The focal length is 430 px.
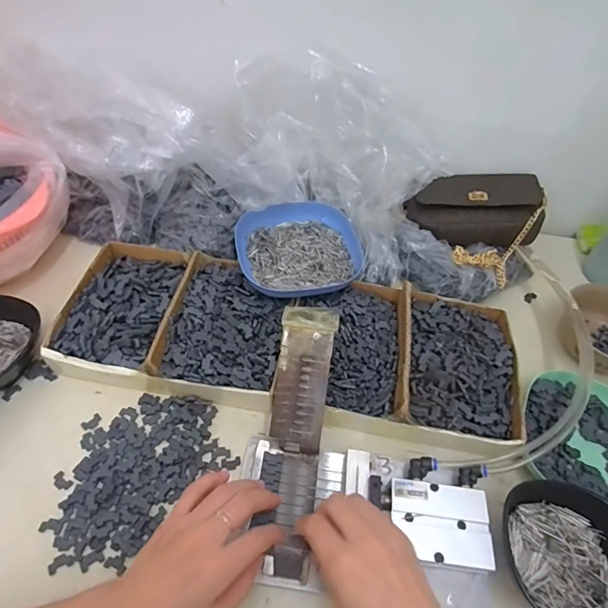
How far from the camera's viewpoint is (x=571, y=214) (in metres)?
0.61

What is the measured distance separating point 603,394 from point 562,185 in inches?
11.39

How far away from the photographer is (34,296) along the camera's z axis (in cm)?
51.0

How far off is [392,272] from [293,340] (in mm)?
183

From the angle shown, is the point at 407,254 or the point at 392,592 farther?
the point at 407,254

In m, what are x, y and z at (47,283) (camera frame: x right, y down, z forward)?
(-0.318, -0.025, 0.531)

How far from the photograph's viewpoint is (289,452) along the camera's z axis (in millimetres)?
399

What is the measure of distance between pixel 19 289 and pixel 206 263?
22.3cm

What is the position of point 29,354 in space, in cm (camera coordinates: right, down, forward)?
(-26.9, 4.9, 42.0)

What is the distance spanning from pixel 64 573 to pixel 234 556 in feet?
0.53

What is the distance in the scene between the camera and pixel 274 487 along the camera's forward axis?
0.38 m

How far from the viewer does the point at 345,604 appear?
0.28m

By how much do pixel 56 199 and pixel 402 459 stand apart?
466 millimetres

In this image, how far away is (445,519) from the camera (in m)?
0.36

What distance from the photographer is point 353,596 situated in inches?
10.94

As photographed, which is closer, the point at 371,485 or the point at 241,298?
the point at 371,485

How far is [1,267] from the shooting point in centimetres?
46.7

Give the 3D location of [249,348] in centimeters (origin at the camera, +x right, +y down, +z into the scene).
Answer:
(-5.7, 4.7, 45.0)

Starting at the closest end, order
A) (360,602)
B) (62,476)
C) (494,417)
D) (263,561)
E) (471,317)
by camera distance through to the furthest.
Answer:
(360,602) < (263,561) < (62,476) < (494,417) < (471,317)

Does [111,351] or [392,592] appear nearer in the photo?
[392,592]

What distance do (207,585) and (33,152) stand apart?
486 mm

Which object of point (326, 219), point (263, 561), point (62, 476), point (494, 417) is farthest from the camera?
point (326, 219)

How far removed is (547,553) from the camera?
360mm
